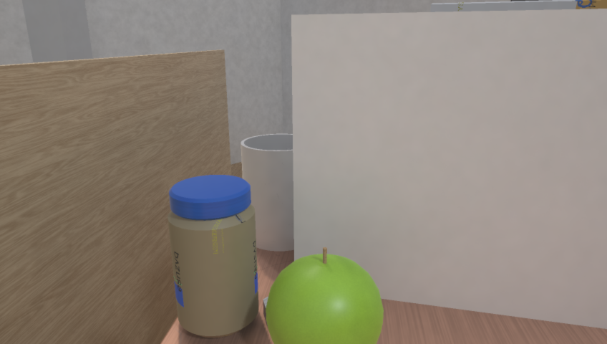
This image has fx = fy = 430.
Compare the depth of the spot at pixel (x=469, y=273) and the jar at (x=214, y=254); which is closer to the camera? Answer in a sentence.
The jar at (x=214, y=254) is the nearer one.

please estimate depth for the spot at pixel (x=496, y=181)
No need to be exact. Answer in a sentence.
I'd say 30 centimeters.

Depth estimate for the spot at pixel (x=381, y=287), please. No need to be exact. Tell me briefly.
Approximately 35 centimeters.

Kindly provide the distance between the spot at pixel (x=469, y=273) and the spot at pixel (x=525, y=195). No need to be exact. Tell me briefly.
About 7 centimeters.

